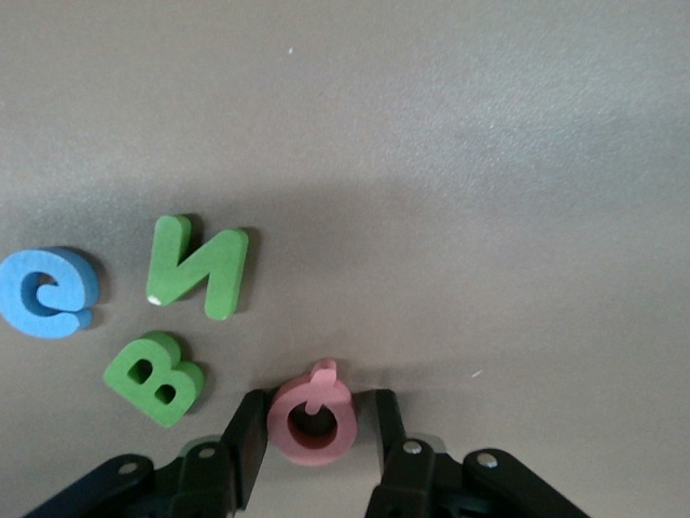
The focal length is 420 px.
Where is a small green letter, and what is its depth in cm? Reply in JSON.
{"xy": [147, 372], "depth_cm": 15.1}
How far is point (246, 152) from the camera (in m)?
0.14
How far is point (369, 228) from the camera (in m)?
0.14
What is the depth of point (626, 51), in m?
0.13
